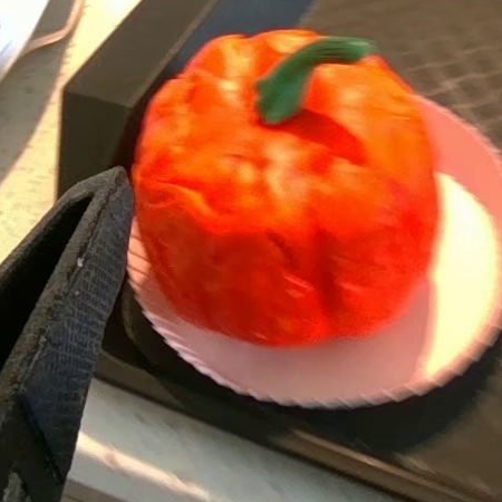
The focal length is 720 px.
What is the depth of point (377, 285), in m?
0.163
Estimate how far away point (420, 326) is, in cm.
18.0
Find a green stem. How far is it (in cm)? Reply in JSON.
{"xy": [280, 88], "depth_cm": 15.7}
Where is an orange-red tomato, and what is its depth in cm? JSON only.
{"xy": [286, 208], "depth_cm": 15.0}
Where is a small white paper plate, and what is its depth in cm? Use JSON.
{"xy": [345, 373], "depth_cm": 17.3}
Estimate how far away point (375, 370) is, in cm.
17.3
